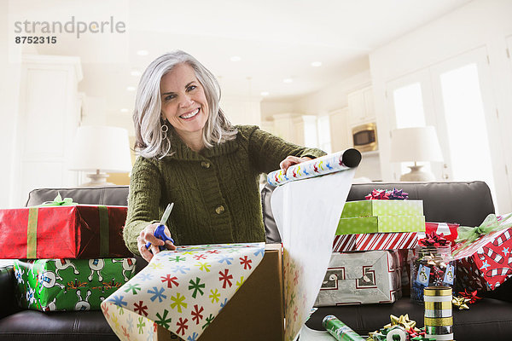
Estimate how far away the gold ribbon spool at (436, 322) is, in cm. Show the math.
Edge pixels: (424, 321), (453, 321)
Physical size ≈ 4.9 cm
Size in pixels = 453 − 424 = 29 px
Focal length ≈ 410 px
Depth = focal length × physical size / size in pixels = 410 × 4.9 / 29 = 69.3 cm
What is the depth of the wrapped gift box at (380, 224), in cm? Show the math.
Edge pixels: (337, 226), (425, 223)
Physical size ≈ 28.1 cm
Size in pixels = √((425 − 337)² + (226 − 223)²) = 88 px
Depth = focal length × physical size / size in pixels = 410 × 28.1 / 88 = 130.9 cm
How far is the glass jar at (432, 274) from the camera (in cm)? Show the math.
Edge pixels: (418, 245), (418, 303)
Physical size ≈ 16.3 cm
Size in pixels = 303 − 245 = 58 px
Depth = focal length × physical size / size in pixels = 410 × 16.3 / 58 = 115.2 cm
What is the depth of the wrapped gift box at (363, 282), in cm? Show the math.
Edge pixels: (323, 280), (401, 276)
Physical size ≈ 24.1 cm
Size in pixels = √((401 − 323)² + (280 − 276)²) = 78 px
Depth = focal length × physical size / size in pixels = 410 × 24.1 / 78 = 126.7 cm
